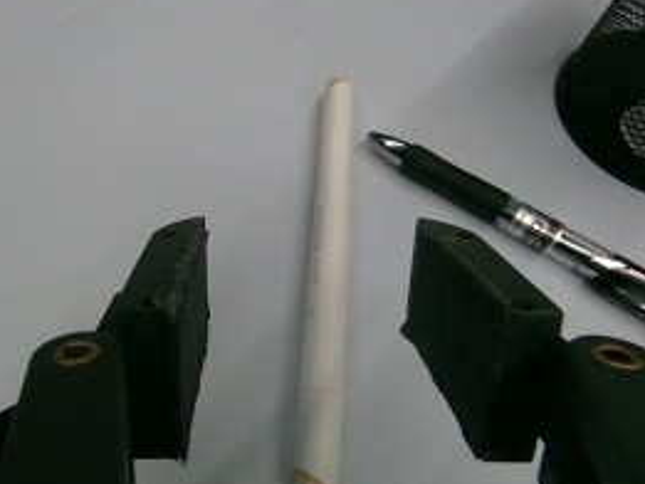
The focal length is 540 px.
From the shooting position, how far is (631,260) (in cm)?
19.8

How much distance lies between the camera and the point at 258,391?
0.537ft

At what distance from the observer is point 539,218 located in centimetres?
18.9

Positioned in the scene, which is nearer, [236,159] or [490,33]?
[236,159]

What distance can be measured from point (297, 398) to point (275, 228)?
0.190 ft

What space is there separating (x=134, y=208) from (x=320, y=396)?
0.09 metres

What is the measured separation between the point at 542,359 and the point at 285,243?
0.386ft

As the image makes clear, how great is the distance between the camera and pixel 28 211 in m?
0.18

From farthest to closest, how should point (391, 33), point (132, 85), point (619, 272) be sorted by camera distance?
1. point (391, 33)
2. point (132, 85)
3. point (619, 272)

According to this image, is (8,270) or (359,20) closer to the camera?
(8,270)

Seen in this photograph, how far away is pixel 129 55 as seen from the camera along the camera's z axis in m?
0.22

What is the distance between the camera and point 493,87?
0.23 metres

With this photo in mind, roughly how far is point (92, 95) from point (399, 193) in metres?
0.13

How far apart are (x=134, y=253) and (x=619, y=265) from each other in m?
0.16

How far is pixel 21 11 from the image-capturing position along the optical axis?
22.2cm

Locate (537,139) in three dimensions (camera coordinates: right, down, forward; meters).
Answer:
(0.083, -0.040, 0.217)

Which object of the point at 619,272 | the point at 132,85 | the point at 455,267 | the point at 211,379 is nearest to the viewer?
the point at 455,267

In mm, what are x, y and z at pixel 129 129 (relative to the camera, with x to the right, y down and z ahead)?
(-75, -43, 199)

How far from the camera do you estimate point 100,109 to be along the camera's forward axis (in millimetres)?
202

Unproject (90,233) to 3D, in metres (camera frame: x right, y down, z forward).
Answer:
(-0.081, -0.003, 0.178)

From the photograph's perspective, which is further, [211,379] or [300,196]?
[300,196]

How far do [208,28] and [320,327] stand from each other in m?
0.14

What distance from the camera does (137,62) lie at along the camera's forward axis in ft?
0.70
